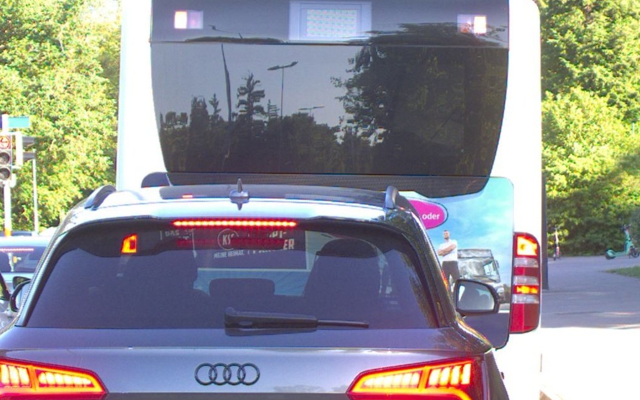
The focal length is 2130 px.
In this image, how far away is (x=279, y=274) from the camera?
665 centimetres

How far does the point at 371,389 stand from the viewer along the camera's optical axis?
257 inches

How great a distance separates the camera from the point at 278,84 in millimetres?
12339

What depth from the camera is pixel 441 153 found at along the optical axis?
40.4ft

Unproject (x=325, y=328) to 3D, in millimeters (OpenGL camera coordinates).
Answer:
(18, -393, -6549)

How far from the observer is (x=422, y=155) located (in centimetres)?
1235

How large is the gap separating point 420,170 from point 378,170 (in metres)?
0.25

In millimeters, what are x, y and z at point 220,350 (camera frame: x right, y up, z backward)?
(-310, -462, -6610)

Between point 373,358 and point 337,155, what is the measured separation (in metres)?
5.76

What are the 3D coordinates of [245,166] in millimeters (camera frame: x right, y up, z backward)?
(-434, 191, -12354)

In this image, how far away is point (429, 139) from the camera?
1238 centimetres

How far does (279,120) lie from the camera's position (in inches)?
486

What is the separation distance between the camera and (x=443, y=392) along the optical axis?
671cm

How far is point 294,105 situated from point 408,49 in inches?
28.9

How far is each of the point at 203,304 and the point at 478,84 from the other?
19.5 feet

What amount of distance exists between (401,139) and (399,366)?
5.91m

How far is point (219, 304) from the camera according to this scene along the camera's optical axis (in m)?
6.63
